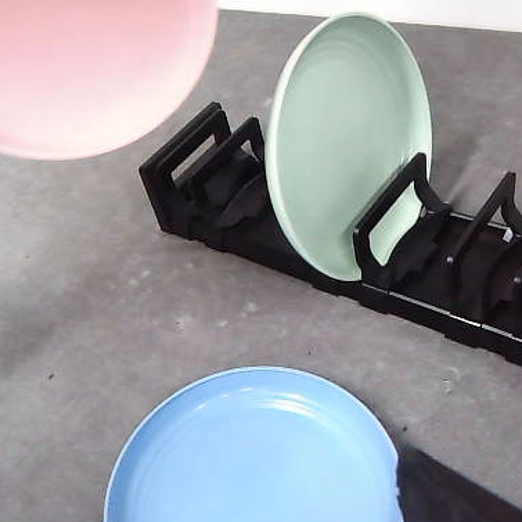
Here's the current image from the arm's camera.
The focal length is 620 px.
What's the sideways correction so the jaws line up with the pink plate @ 40,58?
It's 93 millimeters to the left.
Could you tell me how far to the left or right the blue plate @ 256,500 is from the fingers?
It's 40 millimeters to the right.
Estimate how much forward motion is left before the fingertips draw even with the pink plate @ 40,58.
That'd be 301 millimeters.
